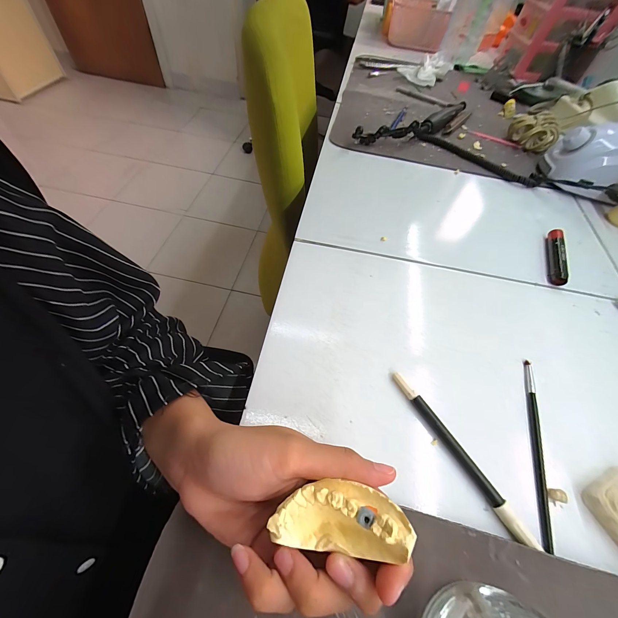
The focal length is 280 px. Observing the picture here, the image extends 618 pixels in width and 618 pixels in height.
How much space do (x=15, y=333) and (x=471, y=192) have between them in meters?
0.560

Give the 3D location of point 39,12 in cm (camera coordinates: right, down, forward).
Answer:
(-160.0, -175.8, 163.7)

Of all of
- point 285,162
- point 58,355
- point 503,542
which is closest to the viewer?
point 503,542

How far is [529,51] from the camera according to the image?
0.643 metres

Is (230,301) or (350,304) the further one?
(230,301)

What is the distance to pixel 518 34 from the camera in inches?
25.61

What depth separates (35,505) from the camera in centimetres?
18.3

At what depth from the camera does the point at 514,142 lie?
0.476m

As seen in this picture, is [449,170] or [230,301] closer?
[449,170]

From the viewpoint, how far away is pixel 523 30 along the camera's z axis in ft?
2.097

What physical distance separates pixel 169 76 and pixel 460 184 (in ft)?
7.452

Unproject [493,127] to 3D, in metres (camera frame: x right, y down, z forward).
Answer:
(0.365, -0.359, 0.546)

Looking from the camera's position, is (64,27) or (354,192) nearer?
(354,192)

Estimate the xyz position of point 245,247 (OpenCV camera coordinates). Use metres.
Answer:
(-0.318, -0.311, 1.388)

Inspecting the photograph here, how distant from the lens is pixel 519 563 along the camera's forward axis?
0.171 meters

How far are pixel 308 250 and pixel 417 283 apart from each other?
0.418 feet

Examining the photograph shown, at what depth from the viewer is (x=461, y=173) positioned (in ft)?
1.412

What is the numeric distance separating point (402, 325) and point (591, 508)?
18.3cm

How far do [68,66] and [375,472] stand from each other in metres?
2.957

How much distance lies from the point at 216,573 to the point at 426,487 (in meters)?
0.147

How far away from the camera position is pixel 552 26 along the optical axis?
1.999ft

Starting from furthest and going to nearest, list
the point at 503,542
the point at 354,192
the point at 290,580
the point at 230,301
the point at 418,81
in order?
the point at 230,301
the point at 418,81
the point at 354,192
the point at 503,542
the point at 290,580

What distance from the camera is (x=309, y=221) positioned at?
0.546m
